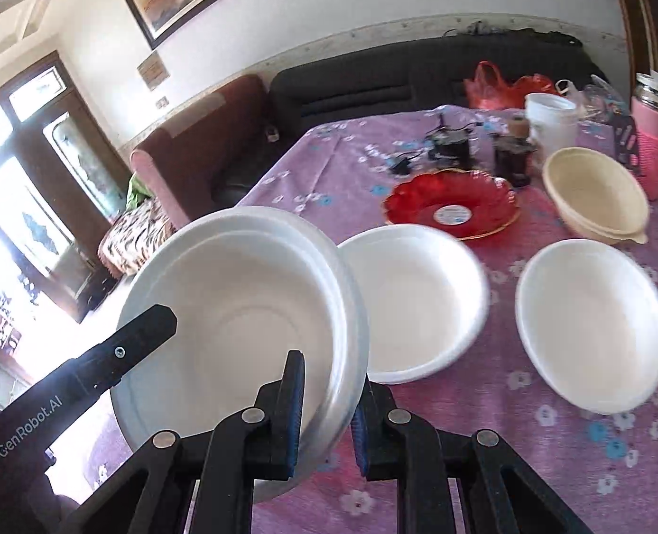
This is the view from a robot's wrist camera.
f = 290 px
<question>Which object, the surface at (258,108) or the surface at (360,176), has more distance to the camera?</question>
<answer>the surface at (258,108)</answer>
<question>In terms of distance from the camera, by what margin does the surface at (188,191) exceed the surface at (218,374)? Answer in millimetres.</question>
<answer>about 1124mm</answer>
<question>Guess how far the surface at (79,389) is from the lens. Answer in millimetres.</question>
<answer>about 59mm</answer>
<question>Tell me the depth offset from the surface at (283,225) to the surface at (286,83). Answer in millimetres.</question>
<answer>about 1282mm</answer>
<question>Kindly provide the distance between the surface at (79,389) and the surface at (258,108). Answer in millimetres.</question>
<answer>about 1887mm</answer>
